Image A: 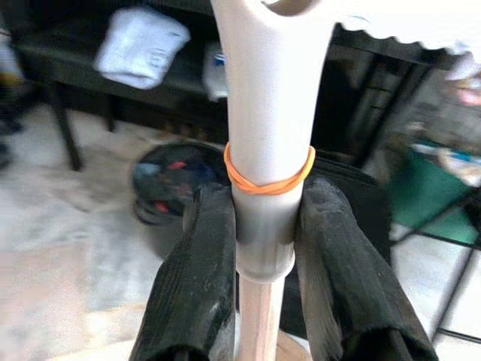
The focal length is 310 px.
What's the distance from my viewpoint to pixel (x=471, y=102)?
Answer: 0.988 metres.
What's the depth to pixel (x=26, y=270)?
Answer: 0.812 metres.
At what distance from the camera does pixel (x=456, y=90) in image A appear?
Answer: 1.004 metres.
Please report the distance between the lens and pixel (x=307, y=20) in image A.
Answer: 0.056 metres.
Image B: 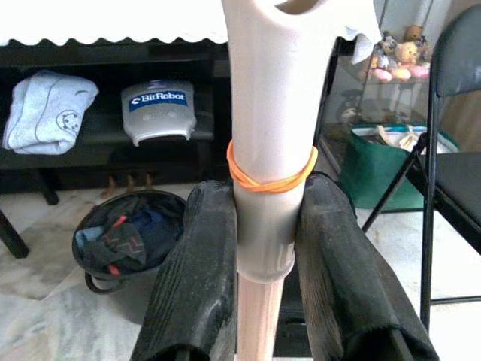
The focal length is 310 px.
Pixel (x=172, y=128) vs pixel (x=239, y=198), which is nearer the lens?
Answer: Pixel (x=239, y=198).
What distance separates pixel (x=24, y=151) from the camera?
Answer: 0.660 metres.
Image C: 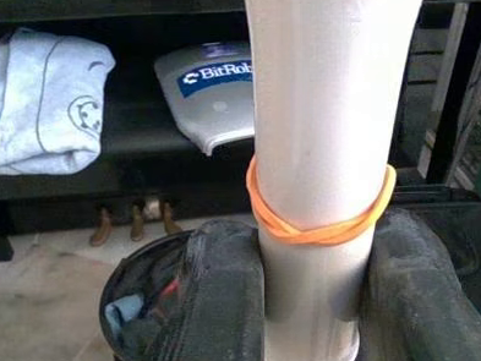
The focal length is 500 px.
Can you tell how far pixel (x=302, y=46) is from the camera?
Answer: 0.062 metres.
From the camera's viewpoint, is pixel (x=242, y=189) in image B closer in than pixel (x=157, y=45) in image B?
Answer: Yep.
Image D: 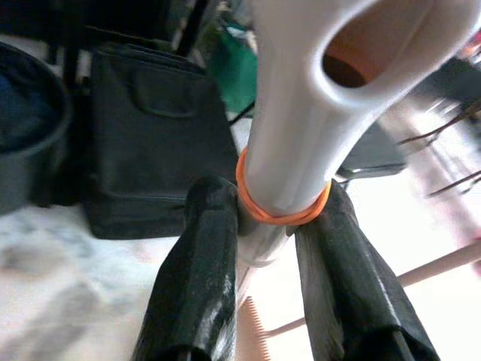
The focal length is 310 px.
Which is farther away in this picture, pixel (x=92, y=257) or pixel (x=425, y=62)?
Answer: Pixel (x=92, y=257).
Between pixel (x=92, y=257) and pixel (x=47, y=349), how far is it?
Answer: 0.198 metres.
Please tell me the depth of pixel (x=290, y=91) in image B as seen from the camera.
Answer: 0.063 metres.
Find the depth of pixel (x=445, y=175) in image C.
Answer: 0.990 metres.
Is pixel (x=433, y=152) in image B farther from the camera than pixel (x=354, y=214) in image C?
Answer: Yep.
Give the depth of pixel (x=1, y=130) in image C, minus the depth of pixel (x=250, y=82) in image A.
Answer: 0.574 metres.
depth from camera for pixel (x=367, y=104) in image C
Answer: 0.065 metres.
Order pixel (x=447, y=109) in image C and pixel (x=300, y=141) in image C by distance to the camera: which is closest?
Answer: Pixel (x=300, y=141) in image C.
